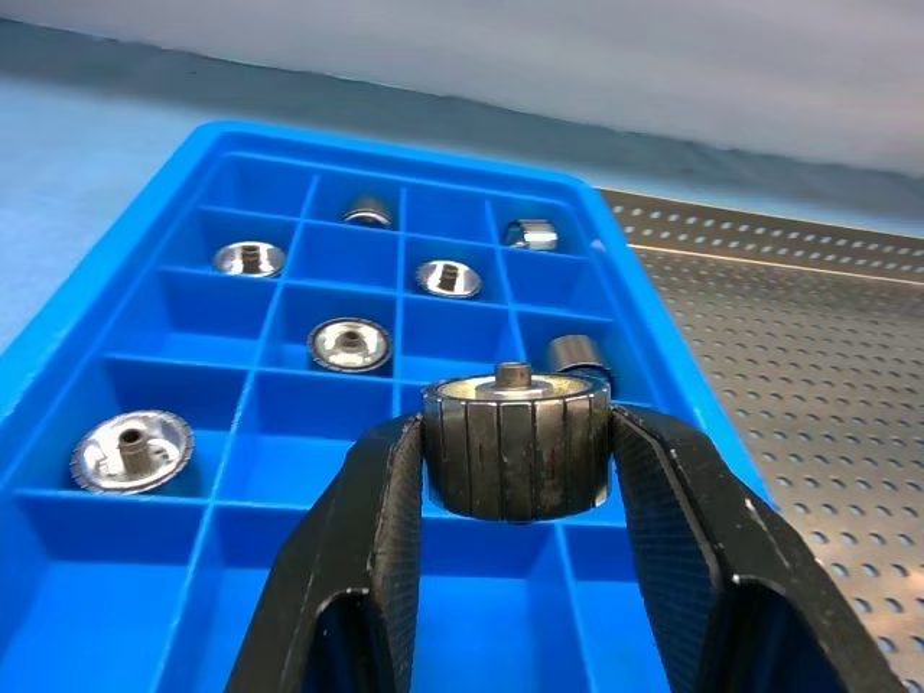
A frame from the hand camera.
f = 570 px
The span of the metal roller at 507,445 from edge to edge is 3.3 centimeters.
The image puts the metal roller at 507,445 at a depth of 9.6 centimeters.
